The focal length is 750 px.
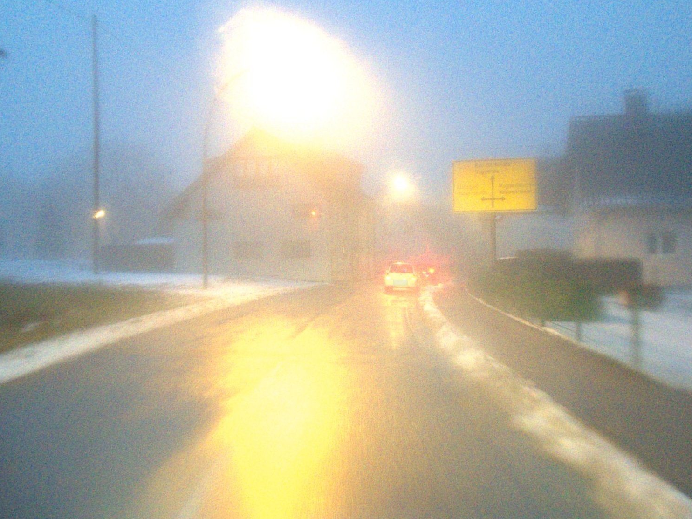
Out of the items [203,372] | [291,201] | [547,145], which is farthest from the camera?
[291,201]

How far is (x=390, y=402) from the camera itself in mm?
7990

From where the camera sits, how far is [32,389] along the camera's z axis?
8.40 metres

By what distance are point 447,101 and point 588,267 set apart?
958cm

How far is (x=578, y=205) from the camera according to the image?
80.2 ft

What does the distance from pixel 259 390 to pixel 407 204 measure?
17.7 metres

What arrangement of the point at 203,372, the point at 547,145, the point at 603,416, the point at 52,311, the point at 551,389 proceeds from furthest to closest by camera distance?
the point at 547,145
the point at 52,311
the point at 203,372
the point at 551,389
the point at 603,416

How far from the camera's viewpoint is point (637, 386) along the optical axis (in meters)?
8.48

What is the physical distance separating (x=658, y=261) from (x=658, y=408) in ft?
99.6

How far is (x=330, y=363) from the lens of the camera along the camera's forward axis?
34.8ft

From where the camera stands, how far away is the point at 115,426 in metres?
6.71

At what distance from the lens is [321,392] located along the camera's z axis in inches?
330

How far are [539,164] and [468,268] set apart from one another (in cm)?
403

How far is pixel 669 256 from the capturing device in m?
35.2

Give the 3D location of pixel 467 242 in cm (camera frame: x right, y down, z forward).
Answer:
(410, -54, 2528)

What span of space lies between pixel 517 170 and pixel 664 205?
13818mm

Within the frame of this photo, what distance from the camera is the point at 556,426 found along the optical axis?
21.8 feet

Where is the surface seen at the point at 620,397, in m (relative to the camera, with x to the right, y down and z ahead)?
(2.90, 1.39, 7.93)

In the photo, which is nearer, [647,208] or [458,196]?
[458,196]

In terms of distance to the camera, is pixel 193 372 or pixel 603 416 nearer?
pixel 603 416

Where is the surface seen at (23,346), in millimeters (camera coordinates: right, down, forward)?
(-4687, 1209, 11034)

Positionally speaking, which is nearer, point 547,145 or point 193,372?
point 193,372

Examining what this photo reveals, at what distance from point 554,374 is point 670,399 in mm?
1849
